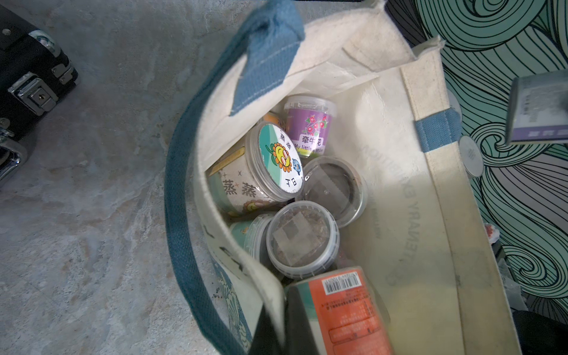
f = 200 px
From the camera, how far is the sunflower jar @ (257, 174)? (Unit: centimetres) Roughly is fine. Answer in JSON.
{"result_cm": 20}
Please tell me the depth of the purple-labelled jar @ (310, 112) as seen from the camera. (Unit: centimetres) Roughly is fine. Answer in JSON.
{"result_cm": 24}
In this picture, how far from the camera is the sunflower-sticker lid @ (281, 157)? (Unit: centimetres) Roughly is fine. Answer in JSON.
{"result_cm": 22}
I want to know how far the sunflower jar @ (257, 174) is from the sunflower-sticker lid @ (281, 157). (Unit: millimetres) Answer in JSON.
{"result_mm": 33}
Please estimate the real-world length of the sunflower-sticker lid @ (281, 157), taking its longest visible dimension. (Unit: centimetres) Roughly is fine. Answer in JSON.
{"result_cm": 7}
